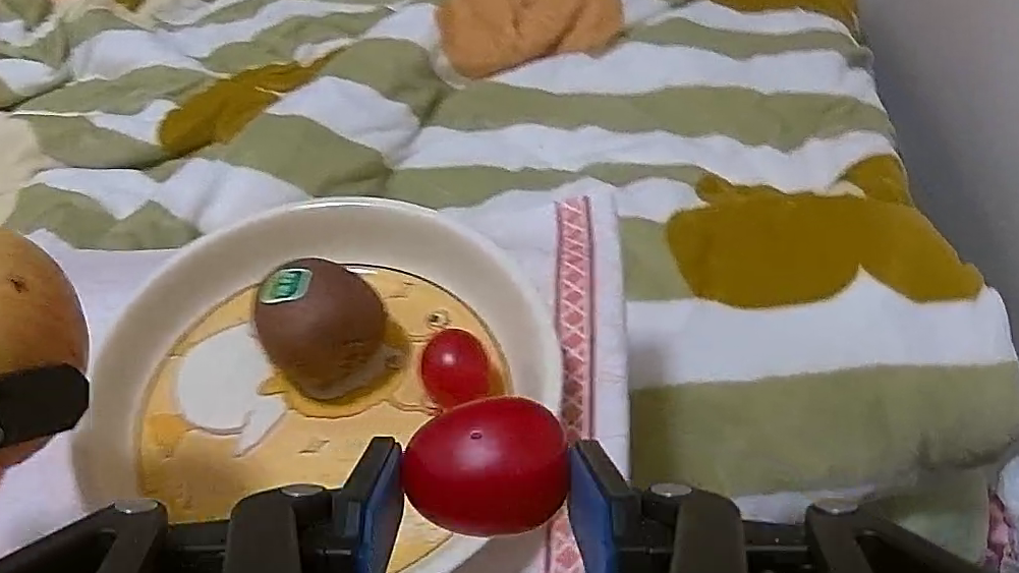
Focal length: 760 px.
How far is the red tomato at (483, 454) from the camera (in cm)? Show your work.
Physical size ≈ 2.5 cm
Edges: (478, 400), (491, 535)
Size in the image = √((491 - 478)² + (535 - 400)²) = 136 px
Depth = focal length × physical size / size in the image = 760 × 2.5 / 136 = 14.0 cm
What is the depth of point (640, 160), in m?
0.676
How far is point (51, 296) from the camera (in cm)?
18.8
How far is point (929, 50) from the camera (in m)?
0.849
